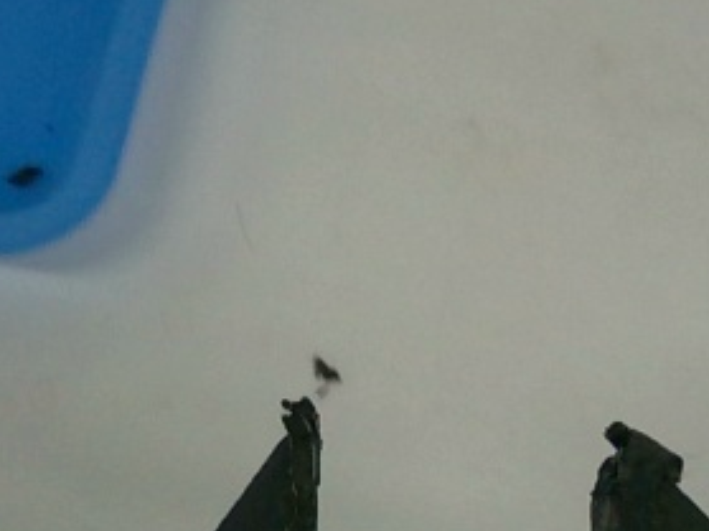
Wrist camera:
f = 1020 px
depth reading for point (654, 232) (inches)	14.5
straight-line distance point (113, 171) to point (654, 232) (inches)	7.6
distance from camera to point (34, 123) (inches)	13.6
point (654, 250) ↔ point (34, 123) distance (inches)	8.8
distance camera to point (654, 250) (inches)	14.4
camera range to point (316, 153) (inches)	14.1
